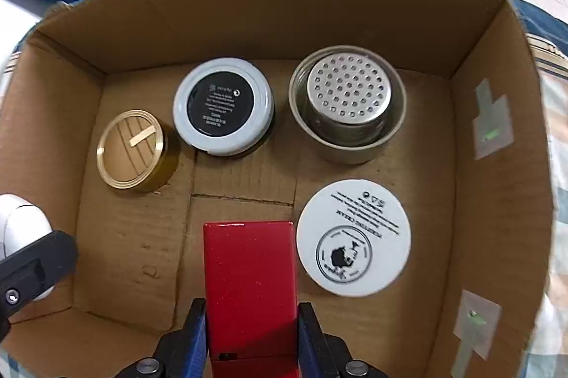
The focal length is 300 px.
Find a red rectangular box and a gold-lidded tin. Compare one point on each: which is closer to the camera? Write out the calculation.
Red rectangular box: pixel (250, 291), depth ≈ 10.7 cm
Gold-lidded tin: pixel (131, 150), depth ≈ 20.9 cm
Depths: 10.7 < 20.9
Closer to the camera: red rectangular box
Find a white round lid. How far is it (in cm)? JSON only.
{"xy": [353, 244], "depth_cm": 16.2}
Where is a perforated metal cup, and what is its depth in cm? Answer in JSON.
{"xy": [348, 111], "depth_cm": 14.5}
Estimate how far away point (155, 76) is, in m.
0.24
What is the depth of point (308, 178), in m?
0.21
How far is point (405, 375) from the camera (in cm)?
18.5
